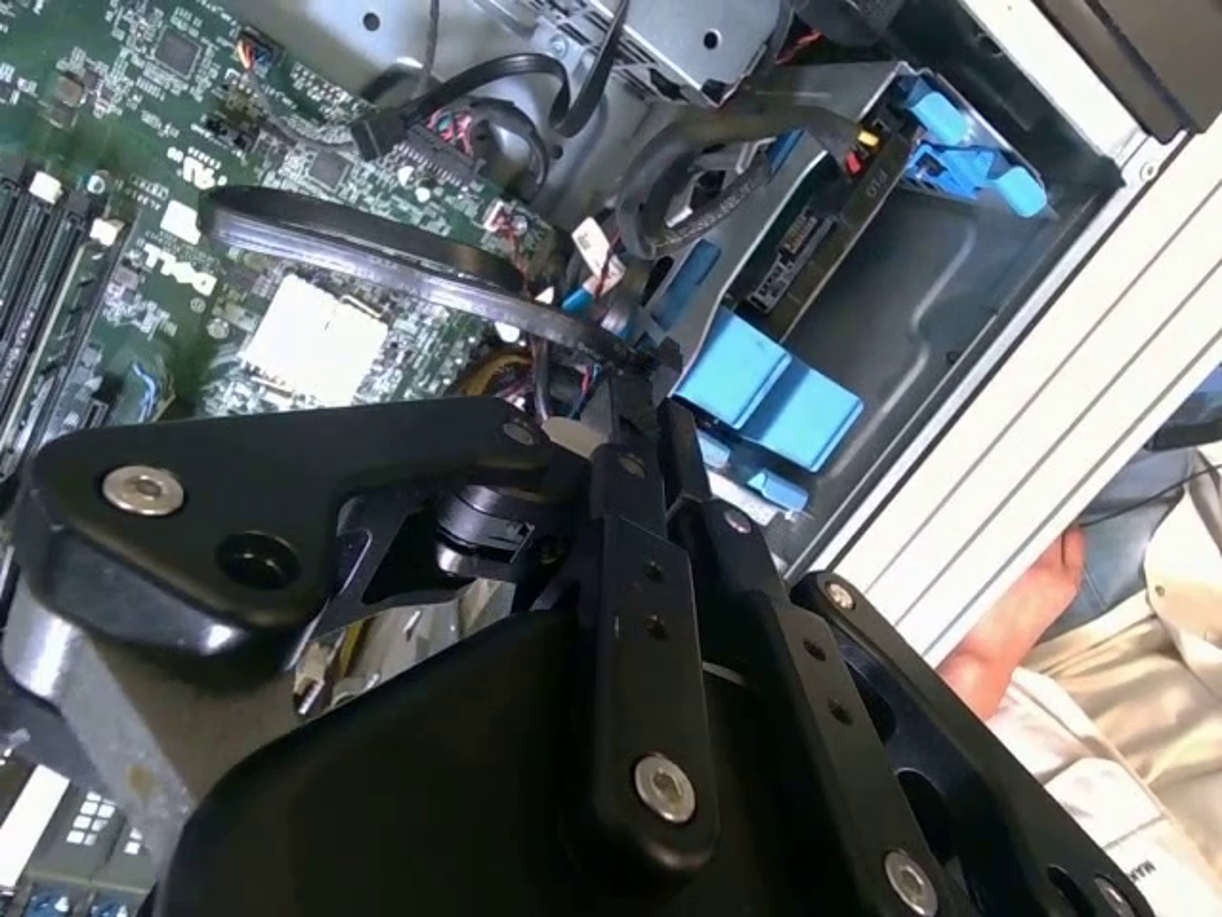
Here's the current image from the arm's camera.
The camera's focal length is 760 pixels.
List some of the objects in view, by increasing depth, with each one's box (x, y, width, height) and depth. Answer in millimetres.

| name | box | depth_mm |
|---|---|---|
| black ram module | [0, 191, 94, 241] | 260 |
| green motherboard | [0, 0, 552, 472] | 265 |

